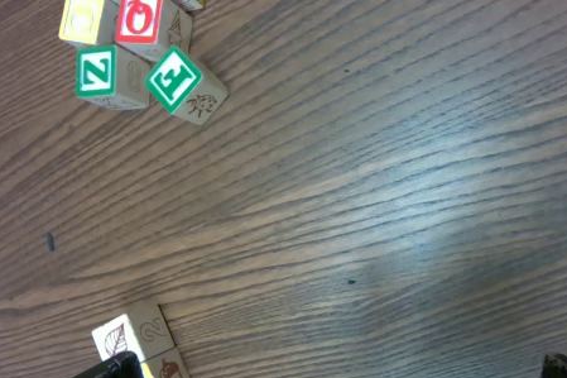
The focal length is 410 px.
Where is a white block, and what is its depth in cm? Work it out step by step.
Position in the image: (135, 333)
Opposite edges: (122, 315), (142, 361)
Apparent span = sqrt((142 - 122)^2 + (361 - 315)^2) = 50 px
Physical span ≈ 2.9 cm
Distance = focal length * physical span / apparent span = 410 * 2.9 / 50 = 23.8 cm
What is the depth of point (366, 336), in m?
0.23
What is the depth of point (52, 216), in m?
0.29
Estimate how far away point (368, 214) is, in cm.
23.4
